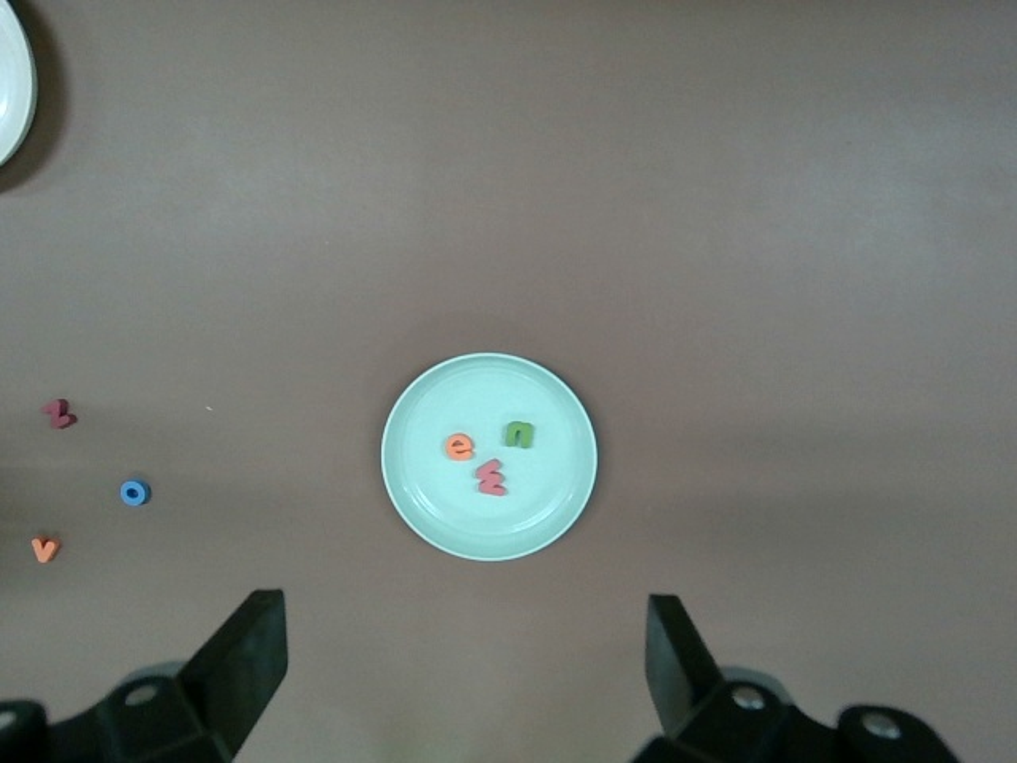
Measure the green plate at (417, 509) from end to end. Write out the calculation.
Physical size ≈ 19.9 cm
Edges: (382, 457), (598, 457)
Size in the image = 598 - 382 = 216 px
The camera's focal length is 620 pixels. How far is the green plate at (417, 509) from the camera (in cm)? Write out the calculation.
Depth = focal length × physical size / size in the image = 620 × 19.9 / 216 = 57.1 cm
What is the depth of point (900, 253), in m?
0.548
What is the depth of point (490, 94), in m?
0.535
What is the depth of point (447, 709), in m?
0.635
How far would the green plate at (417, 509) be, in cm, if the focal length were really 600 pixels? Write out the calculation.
Depth = focal length × physical size / size in the image = 600 × 19.9 / 216 = 55.3 cm
